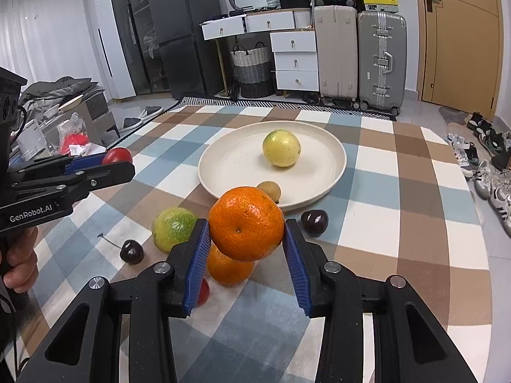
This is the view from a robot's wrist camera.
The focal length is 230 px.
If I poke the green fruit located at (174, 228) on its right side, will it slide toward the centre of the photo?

no

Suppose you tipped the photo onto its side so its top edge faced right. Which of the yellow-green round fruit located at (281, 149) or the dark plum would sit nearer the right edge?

the yellow-green round fruit

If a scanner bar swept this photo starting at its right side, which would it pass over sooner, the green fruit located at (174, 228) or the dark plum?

the dark plum

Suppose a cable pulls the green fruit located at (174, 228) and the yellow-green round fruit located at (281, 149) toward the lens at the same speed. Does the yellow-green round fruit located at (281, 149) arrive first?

no

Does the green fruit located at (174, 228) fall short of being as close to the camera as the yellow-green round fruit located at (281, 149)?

no

